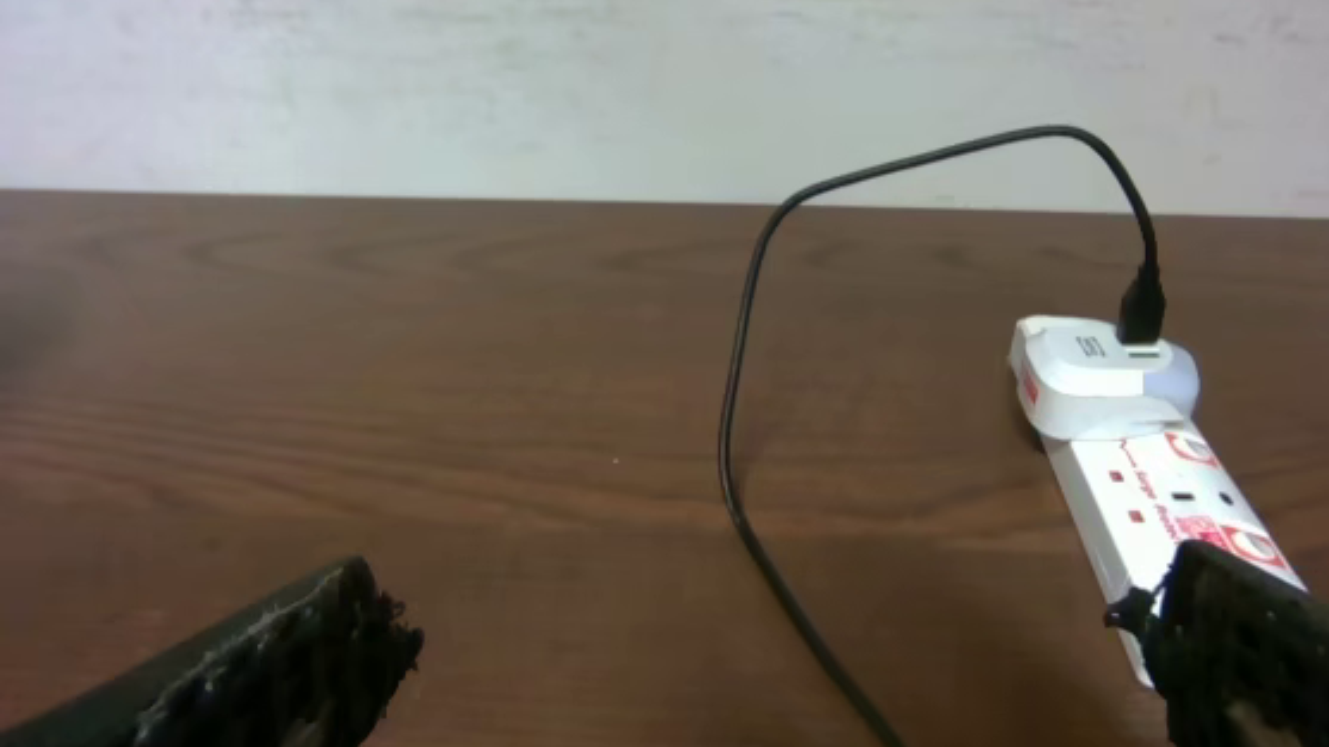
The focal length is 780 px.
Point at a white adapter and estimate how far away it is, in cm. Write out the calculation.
Position in the image: (1105, 394)
Opposite edges: (1067, 499), (1200, 434)
Size in the image = sqrt((1200 - 1067)^2 + (499 - 434)^2) = 148 px
Physical size: about 6.4 cm
Depth = focal length * physical size / size in the image = 780 * 6.4 / 148 = 33.7 cm
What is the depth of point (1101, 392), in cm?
31.6
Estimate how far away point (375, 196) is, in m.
0.63
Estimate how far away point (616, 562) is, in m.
0.31
